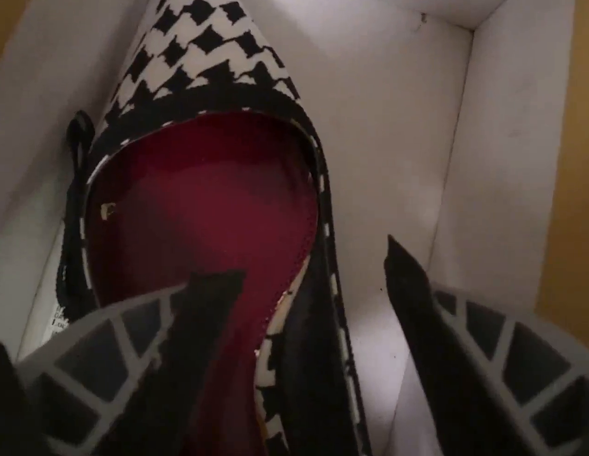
Relative to the camera, the point at [558, 300] is deeper than the point at [566, 381] by 3.9 centimeters.
Relative to the camera, the point at [511, 147] is deeper than the point at [567, 48] by 2.3 centimeters.
The z-distance from the camera to the point at [575, 201] is 11.6 centimeters.
Measured from the camera, the point at [566, 15] is 13.3 centimeters away.
In this image, the depth of the point at [527, 122] is roughly 14.5 centimeters.
The point at [527, 122] and the point at [511, 147] sit about 1.1 centimeters from each other.
As the crow flies, the point at [575, 201] to the point at [558, 300] is 2.7 centimeters.
